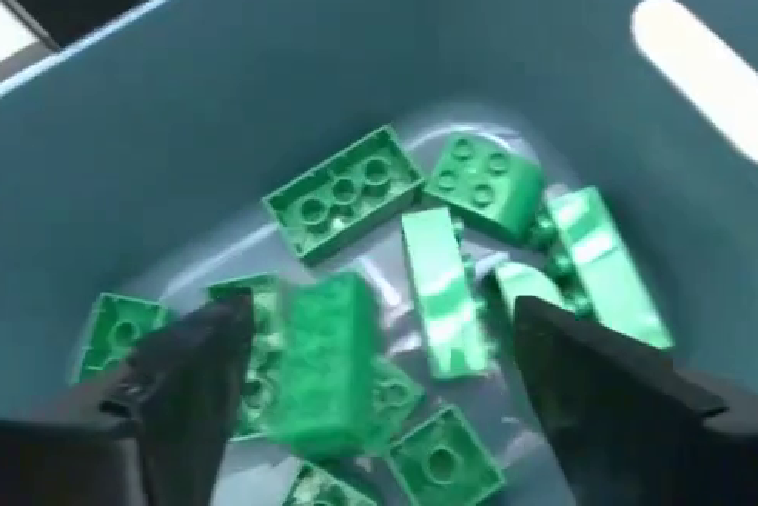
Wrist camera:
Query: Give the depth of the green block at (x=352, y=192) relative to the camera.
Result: Approx. 221 mm.
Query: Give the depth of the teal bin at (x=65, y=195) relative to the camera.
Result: Approx. 179 mm.
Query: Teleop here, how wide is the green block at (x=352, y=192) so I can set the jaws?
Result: Approx. 36 mm.
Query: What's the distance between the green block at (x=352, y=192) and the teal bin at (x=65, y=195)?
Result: Approx. 112 mm.
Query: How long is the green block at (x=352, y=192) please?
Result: Approx. 65 mm.
